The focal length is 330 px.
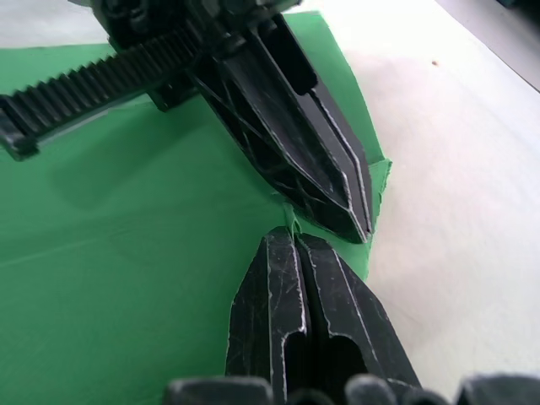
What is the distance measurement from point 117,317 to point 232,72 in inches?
2.85

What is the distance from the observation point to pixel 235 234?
0.105 m

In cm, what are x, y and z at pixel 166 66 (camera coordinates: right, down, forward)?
(-3.0, -3.9, 9.5)

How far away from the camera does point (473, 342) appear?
108 mm

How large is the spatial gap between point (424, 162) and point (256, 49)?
9.3 centimetres

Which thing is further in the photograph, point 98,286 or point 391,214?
point 391,214

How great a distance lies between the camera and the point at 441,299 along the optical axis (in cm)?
11.3

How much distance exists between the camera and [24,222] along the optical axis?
9.3 cm

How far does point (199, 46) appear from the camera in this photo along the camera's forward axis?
0.094 meters

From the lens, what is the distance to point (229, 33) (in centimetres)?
8.7

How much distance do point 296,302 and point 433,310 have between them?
71mm

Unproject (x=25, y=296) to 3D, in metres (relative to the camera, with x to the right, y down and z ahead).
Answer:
(-0.063, 0.025, 0.084)

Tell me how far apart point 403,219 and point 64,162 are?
12.0cm

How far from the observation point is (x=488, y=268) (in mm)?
125

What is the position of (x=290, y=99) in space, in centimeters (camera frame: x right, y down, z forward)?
(0.6, -2.8, 9.3)

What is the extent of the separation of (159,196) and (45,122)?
0.036 meters

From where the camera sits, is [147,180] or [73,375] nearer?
[73,375]

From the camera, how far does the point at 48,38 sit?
0.424 ft

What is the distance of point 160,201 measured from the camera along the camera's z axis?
10.3 cm

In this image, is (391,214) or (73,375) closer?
(73,375)
